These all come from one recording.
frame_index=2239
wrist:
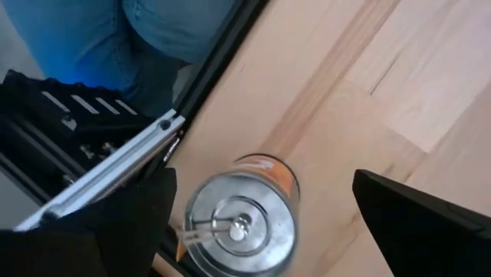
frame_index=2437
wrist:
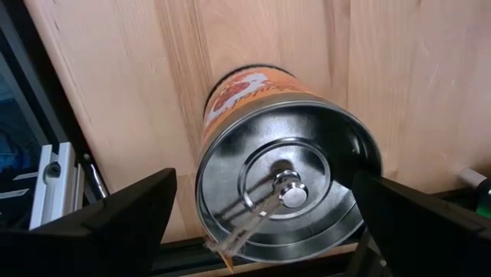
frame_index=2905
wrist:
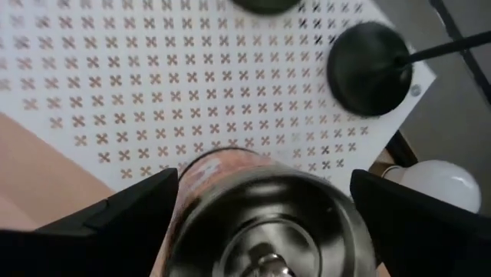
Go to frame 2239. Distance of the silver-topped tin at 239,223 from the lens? Close to 0.161 meters.
